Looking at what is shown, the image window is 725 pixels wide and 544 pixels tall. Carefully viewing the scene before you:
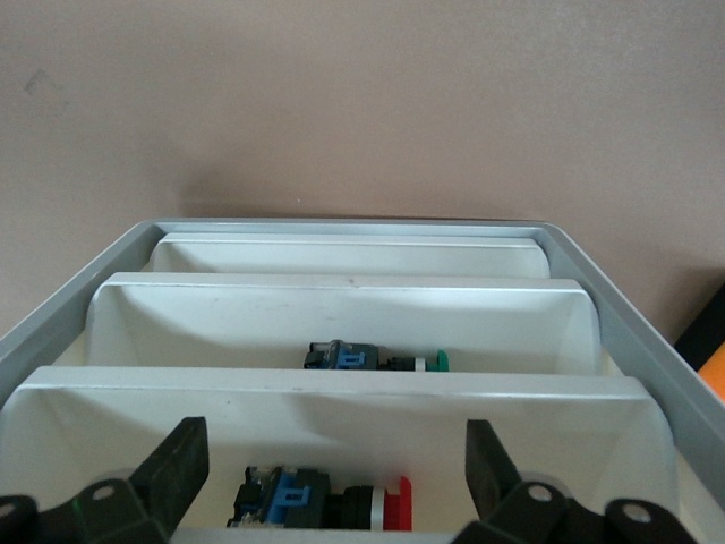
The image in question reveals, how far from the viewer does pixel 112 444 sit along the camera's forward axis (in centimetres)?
18.8

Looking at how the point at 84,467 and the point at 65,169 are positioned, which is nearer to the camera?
the point at 84,467

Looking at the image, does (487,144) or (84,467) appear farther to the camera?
(487,144)

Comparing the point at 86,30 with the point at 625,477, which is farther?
the point at 86,30

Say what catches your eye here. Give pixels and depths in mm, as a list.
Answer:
- red-capped button [330, 503]: 191 mm
- green-capped button [374, 360]: 236 mm

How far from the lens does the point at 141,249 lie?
0.272 m

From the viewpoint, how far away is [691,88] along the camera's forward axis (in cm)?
25.2

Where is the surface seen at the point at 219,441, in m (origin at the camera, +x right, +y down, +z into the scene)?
(-0.064, 0.072, 0.190)

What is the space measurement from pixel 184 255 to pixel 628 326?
0.853 ft

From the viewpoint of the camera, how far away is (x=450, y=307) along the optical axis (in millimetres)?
229

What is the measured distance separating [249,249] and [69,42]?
161 mm

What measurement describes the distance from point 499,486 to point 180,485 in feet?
0.297

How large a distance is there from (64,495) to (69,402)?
0.048m

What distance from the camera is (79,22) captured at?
10.04 inches

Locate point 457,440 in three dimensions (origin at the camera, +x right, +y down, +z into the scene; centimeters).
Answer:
(3.8, 6.8, 18.3)

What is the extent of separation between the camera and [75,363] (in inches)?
8.14

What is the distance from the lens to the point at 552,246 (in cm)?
27.7

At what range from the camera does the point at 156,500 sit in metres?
0.114
